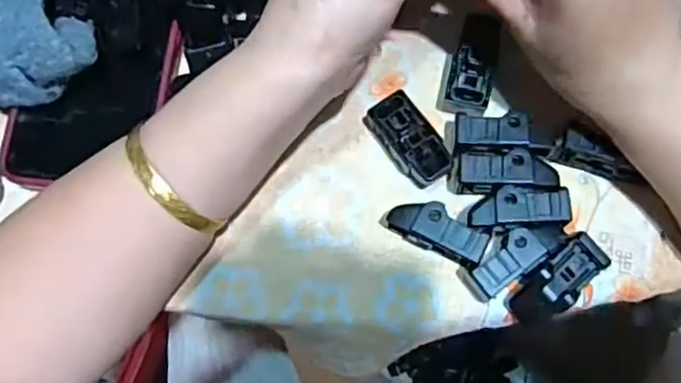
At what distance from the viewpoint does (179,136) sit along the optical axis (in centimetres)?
26.5

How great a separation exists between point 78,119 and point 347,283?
0.162m

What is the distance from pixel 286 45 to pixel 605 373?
0.650m

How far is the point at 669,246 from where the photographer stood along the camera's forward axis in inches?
12.52

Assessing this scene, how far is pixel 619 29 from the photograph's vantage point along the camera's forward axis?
0.253 metres

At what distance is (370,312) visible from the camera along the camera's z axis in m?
0.316

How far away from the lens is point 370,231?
327mm

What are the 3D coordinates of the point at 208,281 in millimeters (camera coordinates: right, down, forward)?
(-65, 45, 323)

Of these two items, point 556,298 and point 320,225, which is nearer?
point 556,298

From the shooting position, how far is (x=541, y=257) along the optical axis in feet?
0.981

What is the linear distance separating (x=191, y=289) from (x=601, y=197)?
21.1cm

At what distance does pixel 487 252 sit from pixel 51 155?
0.221 m

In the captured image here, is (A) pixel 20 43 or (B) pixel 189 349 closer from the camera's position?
(A) pixel 20 43

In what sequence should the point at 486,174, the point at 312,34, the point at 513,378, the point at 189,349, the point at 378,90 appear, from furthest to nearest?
the point at 513,378
the point at 189,349
the point at 378,90
the point at 486,174
the point at 312,34

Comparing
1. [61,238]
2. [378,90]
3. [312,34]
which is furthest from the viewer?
[378,90]

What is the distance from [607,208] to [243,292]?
187 mm

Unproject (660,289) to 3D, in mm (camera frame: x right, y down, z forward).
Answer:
(158, 48, 315)

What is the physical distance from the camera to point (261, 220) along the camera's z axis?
1.085 ft

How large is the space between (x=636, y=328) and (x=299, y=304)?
1.758ft

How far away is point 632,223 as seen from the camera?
322 mm

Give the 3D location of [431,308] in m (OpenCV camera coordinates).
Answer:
(0.045, 0.057, 0.315)

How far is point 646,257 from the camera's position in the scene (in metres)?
0.317
